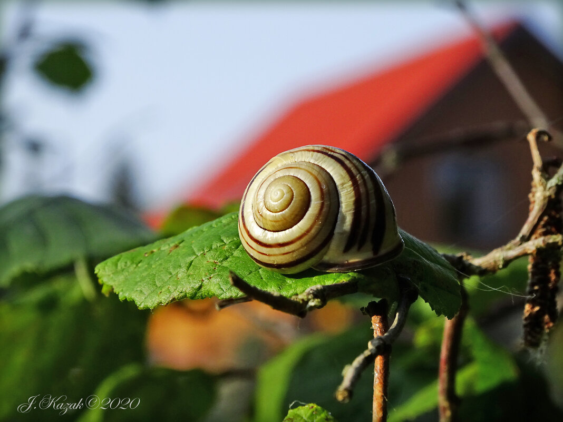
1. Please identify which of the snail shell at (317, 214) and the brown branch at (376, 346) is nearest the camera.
The brown branch.
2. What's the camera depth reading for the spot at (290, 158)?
134mm.
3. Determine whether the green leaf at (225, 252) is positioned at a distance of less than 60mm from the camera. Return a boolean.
False
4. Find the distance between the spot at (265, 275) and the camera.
122mm.
